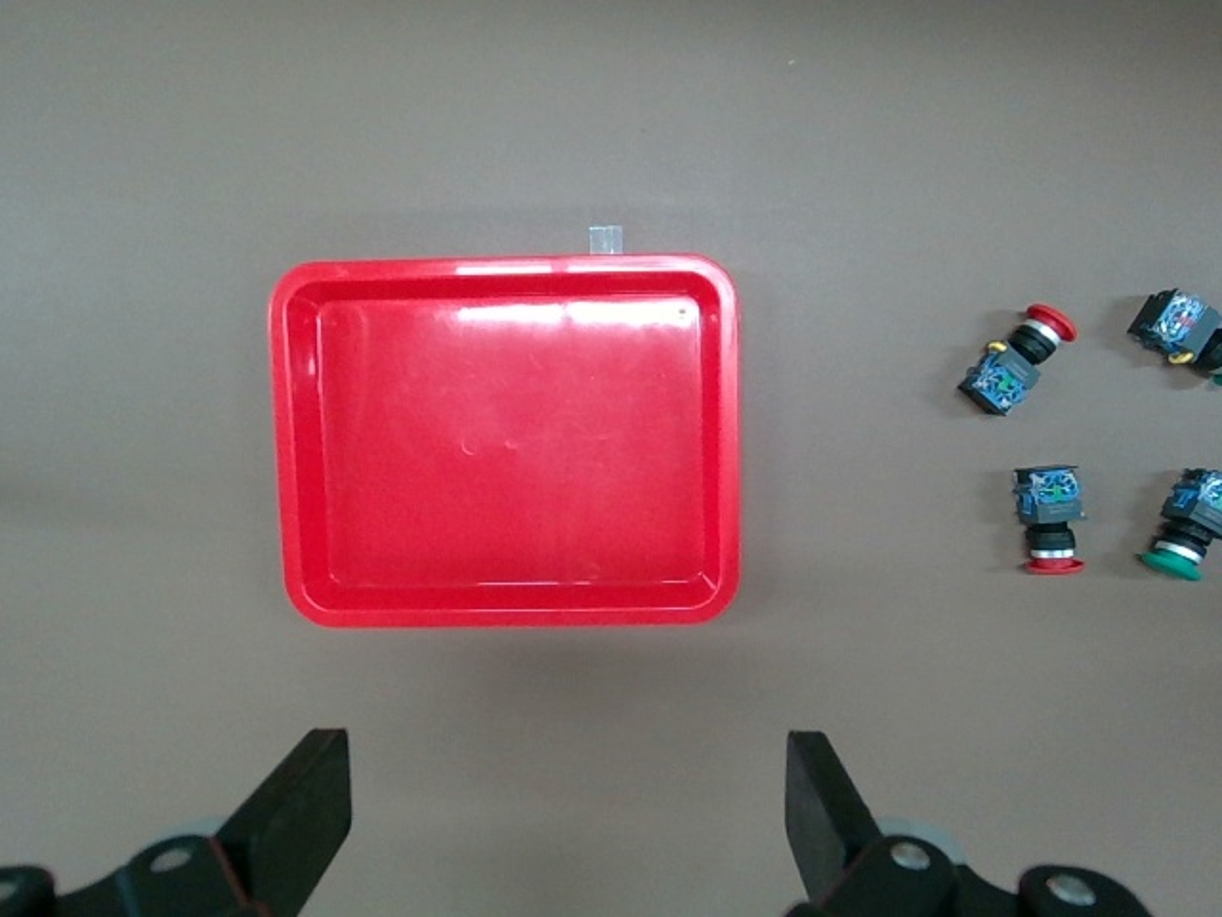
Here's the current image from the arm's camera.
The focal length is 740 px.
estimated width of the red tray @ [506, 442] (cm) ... 33.0
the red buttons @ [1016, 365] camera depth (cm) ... 52.0
